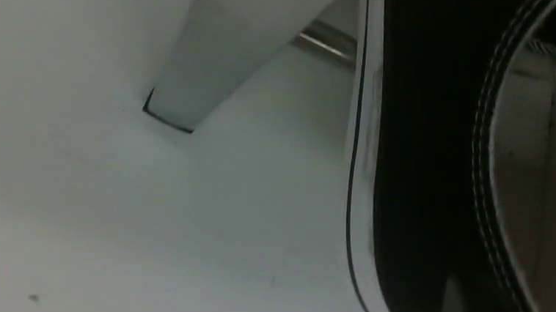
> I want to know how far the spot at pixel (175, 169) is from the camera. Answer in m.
0.277 metres.
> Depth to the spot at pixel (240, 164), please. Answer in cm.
28.5 centimetres.
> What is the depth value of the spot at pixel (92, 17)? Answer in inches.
10.8 inches.
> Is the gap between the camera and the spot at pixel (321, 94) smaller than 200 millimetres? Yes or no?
No.
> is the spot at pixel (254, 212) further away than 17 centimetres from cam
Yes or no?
Yes.
